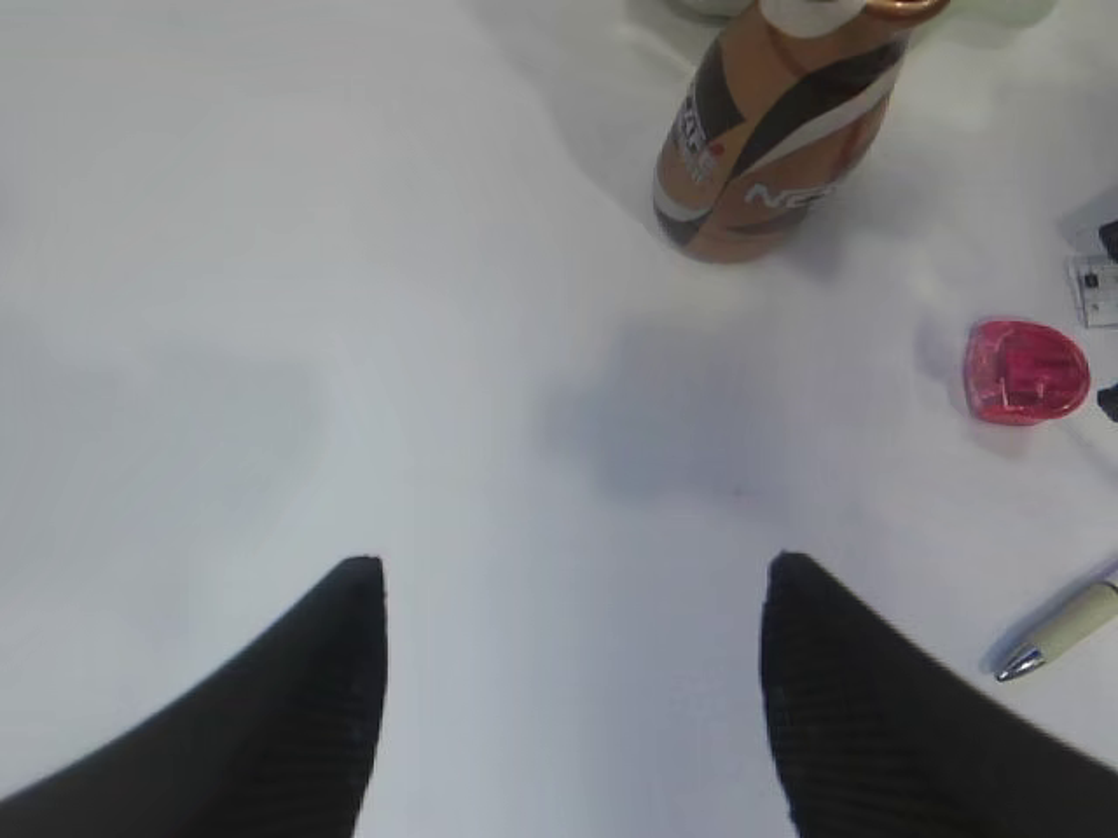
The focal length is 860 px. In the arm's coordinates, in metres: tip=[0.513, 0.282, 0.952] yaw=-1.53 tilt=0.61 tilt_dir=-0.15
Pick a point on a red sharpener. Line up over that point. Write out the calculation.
Red sharpener: pixel (1026, 374)
Spot straight below the gripper: (496, 603)
Error right in the picture ~ 0.190 m
Error up in the picture ~ 0.084 m
Picture right, in the arm's axes = (cos(yaw), sin(yaw)) = (cos(-1.53), sin(-1.53)) = (0.041, -0.999)
Picture up, in the arm's axes = (-sin(yaw), cos(yaw)) = (0.999, 0.041)
Move = error right * picture right + error up * picture up = 0.190 * (0.041, -0.999) + 0.084 * (0.999, 0.041) = (0.092, -0.186) m
New position = tip + move = (0.513, 0.282) + (0.092, -0.186) = (0.605, 0.096) m
Length of the move = sqrt(0.092**2 + (-0.186)**2) = 0.208 m
Lined up before moving (within 0.02 m)? 0.208 >= 0.02, so no
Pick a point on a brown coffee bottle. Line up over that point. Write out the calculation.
Brown coffee bottle: pixel (781, 112)
Spot straight below the gripper: (496, 603)
Error right in the picture ~ 0.068 m
Error up in the picture ~ 0.133 m
Picture right, in the arm's axes = (cos(yaw), sin(yaw)) = (cos(-1.53), sin(-1.53)) = (0.041, -0.999)
Picture up, in the arm's axes = (-sin(yaw), cos(yaw)) = (0.999, 0.041)
Move = error right * picture right + error up * picture up = 0.068 * (0.041, -0.999) + 0.133 * (0.999, 0.041) = (0.136, -0.062) m
New position = tip + move = (0.513, 0.282) + (0.136, -0.062) = (0.649, 0.220) m
Length of the move = sqrt(0.136**2 + (-0.062)**2) = 0.149 m
Lined up before moving (within 0.02 m)? 0.149 >= 0.02, so no
